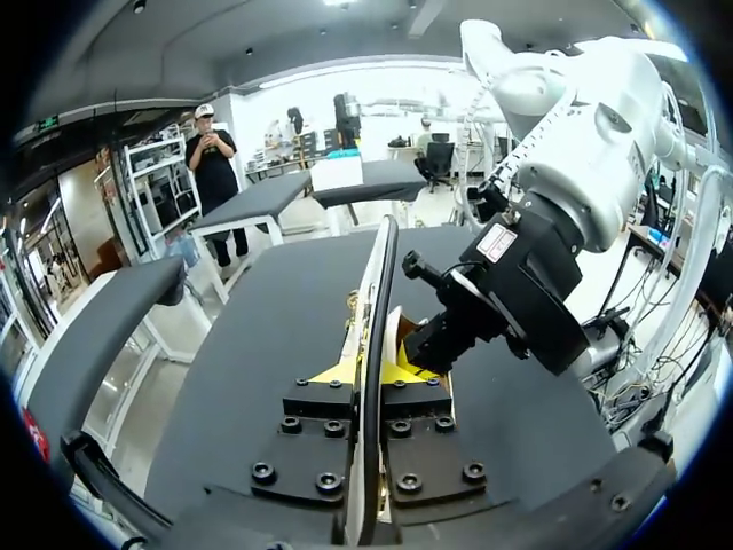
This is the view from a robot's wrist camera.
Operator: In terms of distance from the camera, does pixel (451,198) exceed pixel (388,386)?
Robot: Yes.
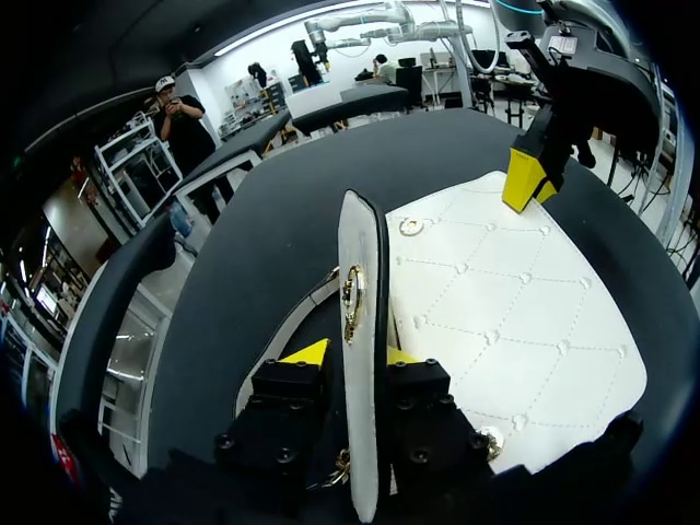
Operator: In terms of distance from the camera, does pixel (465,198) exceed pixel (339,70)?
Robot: No.
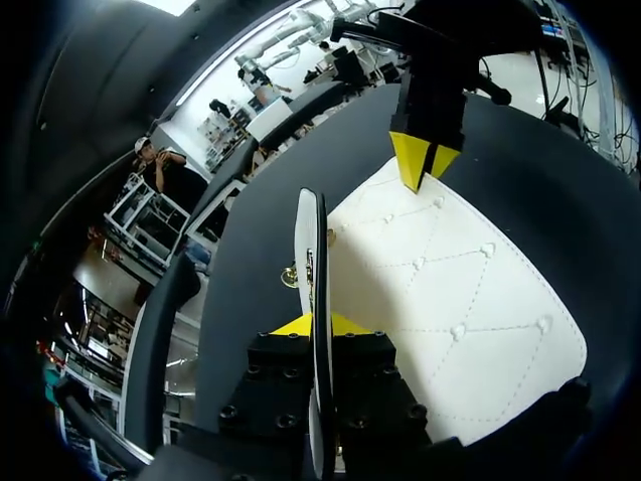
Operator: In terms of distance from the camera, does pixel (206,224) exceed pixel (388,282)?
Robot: Yes.
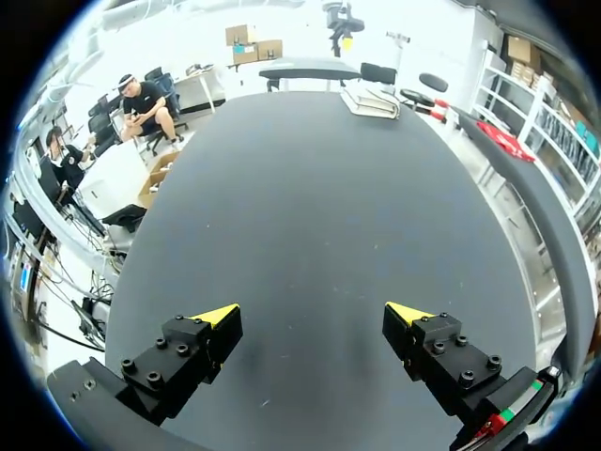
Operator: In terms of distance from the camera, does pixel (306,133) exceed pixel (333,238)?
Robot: Yes.
